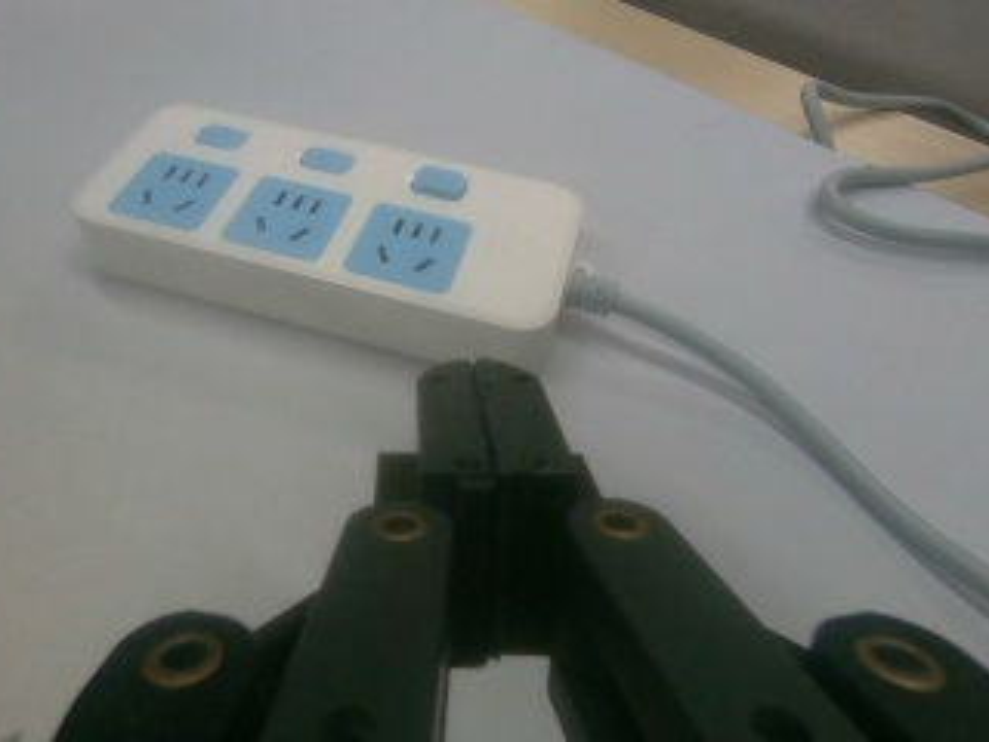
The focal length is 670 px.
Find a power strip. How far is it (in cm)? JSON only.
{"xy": [384, 245], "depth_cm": 21.6}
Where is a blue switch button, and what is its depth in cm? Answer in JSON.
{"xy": [440, 180], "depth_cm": 23.3}
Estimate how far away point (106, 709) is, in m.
0.051
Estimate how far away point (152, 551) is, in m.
0.186
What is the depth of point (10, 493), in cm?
19.5
